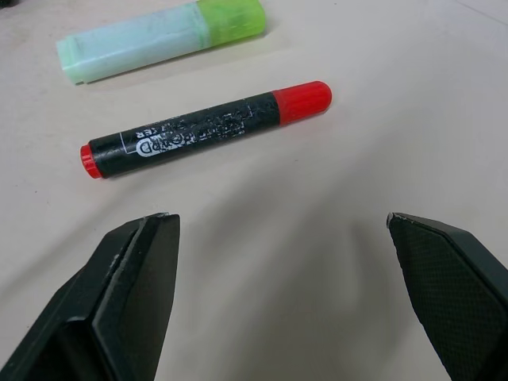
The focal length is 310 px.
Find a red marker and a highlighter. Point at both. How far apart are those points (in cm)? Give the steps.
Red marker: pixel (206, 126), depth ≈ 13.9 cm
Highlighter: pixel (158, 39), depth ≈ 15.9 cm
Offset in the image plane ≈ 5.6 cm
Depth offset = 15.9 - 13.9 = 2.0 cm
Total distance = √(offset in the image plane² + depth offset²) = √(5.6² + 2.0²) = 5.9 cm
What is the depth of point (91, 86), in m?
0.166
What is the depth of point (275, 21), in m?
0.192
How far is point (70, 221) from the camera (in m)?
0.135
